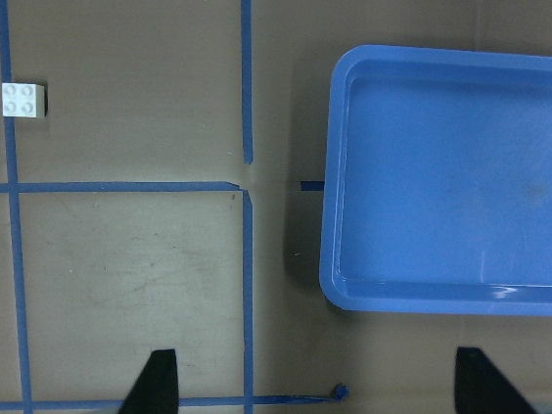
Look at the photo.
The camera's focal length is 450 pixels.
Relative to where the jaws point in the wrist view, the block is 11.6 centimetres up.
The lateral move that lines the hand up with the block is 27.0 centimetres left.
Measured along the approach axis, the fingertips are short of the block by 30.1 centimetres.
